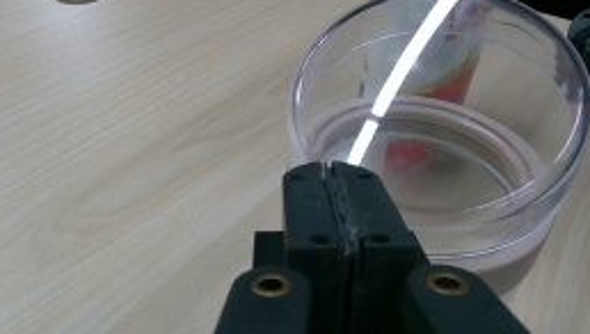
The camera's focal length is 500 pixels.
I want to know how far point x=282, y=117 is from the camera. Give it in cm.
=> The camera is 32.9 cm from point x=282, y=117.
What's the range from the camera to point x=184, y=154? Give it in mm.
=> 297 mm or so.
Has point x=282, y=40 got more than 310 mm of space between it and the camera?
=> yep
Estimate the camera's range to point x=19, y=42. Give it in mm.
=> 396 mm.
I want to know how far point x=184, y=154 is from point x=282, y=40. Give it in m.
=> Around 0.164 m, point to point.
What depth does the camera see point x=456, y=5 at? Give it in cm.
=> It's 16.3 cm away.
